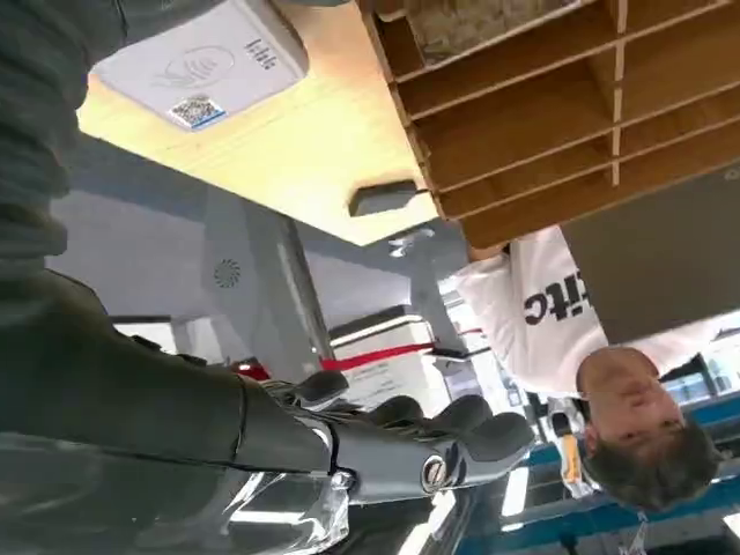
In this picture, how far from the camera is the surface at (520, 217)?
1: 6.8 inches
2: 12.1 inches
2
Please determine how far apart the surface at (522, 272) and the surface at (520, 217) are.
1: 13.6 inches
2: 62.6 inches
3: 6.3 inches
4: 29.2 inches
4
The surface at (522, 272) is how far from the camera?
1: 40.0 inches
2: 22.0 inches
1
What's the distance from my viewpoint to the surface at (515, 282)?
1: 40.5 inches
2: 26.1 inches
1
